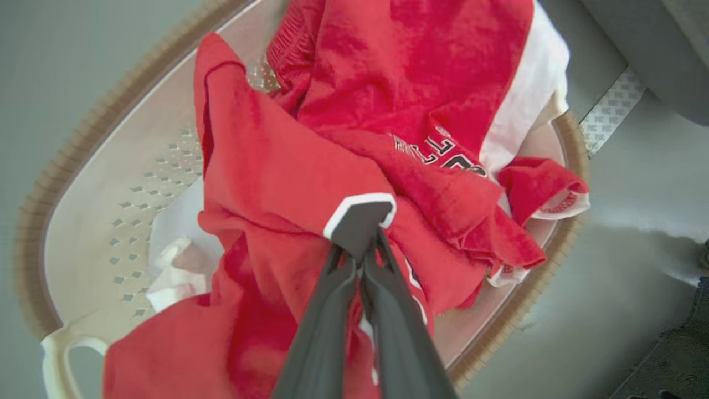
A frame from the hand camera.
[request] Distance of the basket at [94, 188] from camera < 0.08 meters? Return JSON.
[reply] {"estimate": false}
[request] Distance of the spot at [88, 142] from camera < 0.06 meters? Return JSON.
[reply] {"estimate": false}
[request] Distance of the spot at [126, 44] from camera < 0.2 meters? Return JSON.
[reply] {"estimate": false}
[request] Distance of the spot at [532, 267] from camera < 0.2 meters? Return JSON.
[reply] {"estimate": true}
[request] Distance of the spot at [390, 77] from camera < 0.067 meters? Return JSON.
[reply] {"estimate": false}
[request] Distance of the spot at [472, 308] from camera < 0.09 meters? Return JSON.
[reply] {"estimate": false}
